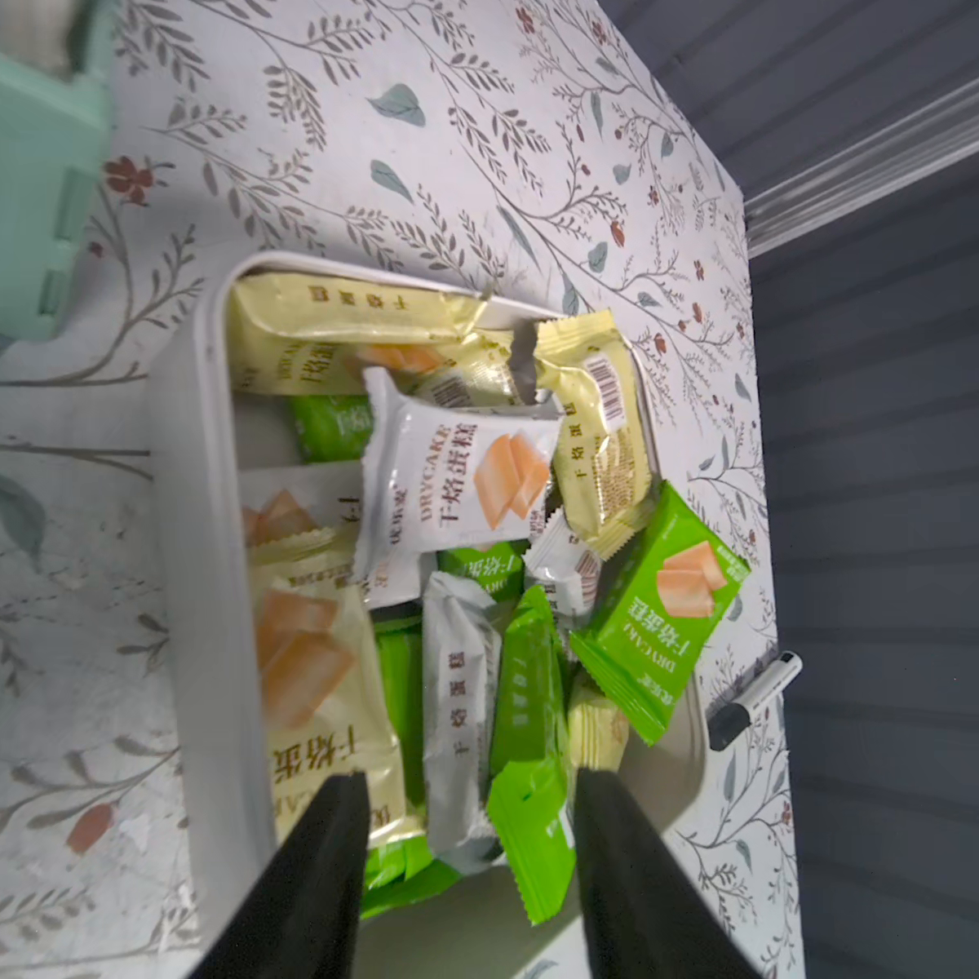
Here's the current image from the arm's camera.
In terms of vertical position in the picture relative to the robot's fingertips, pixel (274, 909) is further down.
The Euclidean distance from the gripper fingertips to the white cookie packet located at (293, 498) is 97mm.
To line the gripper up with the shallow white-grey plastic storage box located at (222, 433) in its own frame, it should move 52mm left and 44mm up.
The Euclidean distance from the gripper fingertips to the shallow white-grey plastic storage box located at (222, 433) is 85mm.
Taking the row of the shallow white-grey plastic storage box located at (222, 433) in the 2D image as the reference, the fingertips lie below it.
